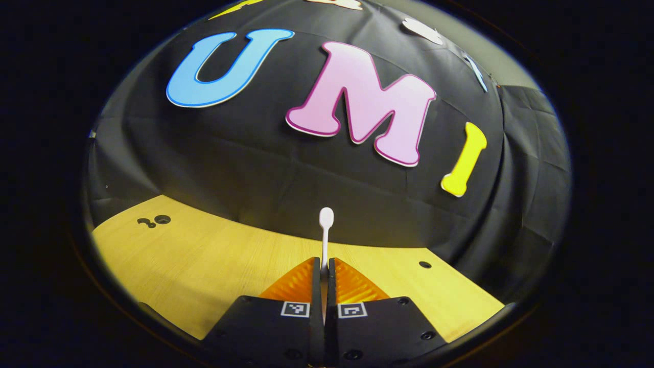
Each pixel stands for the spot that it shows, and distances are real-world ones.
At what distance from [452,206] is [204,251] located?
790 millimetres

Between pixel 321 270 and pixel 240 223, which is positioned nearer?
pixel 321 270

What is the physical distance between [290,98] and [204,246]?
0.423m

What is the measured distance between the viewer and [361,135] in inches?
14.08

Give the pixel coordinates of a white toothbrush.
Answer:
[325, 230]

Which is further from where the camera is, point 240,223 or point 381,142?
point 240,223

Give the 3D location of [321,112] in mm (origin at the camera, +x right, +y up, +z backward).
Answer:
(-10, 192, -327)

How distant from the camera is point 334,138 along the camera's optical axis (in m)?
0.357

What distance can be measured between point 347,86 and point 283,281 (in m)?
0.408

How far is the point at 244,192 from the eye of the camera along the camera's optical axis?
38.5 cm

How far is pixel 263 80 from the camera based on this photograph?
0.278 metres

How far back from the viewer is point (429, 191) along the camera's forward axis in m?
0.446

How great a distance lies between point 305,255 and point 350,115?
40.0 centimetres

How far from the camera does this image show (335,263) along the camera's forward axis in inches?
4.86

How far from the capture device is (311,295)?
0.249 feet

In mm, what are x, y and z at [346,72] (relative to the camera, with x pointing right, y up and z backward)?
(48, 309, -290)

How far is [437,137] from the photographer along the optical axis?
377mm

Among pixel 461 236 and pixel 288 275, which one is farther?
pixel 461 236
